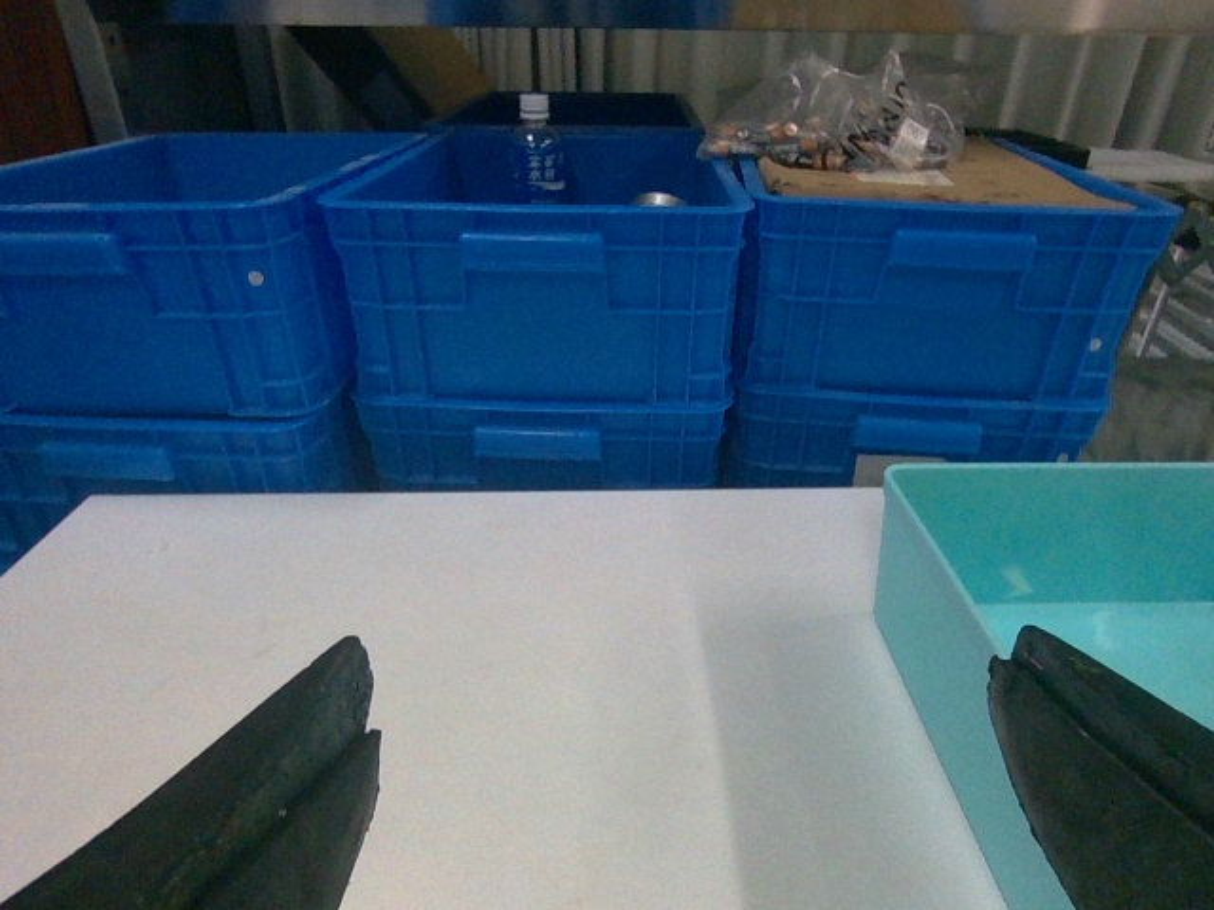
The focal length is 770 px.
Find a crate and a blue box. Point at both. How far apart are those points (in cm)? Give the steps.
Crate: at (596, 298), depth ≈ 57.6 cm
Blue box: at (427, 444), depth ≈ 64.5 cm
Difference in the image plane ≈ 18.0 cm
Depth difference = 64.5 - 57.6 = 6.9 cm
Straight-line distance = √(difference in the image plane² + depth difference²) = √(18.0² + 6.9²) = 19.3 cm
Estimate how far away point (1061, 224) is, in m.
0.571
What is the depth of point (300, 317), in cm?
56.4
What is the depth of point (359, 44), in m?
1.230
